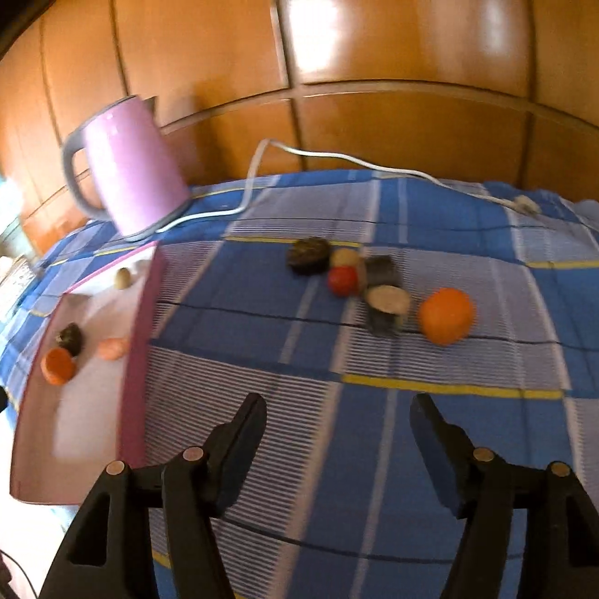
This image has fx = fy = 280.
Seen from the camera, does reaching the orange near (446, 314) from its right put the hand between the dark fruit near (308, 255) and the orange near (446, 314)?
no
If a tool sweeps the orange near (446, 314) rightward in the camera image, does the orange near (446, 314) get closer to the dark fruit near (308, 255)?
no
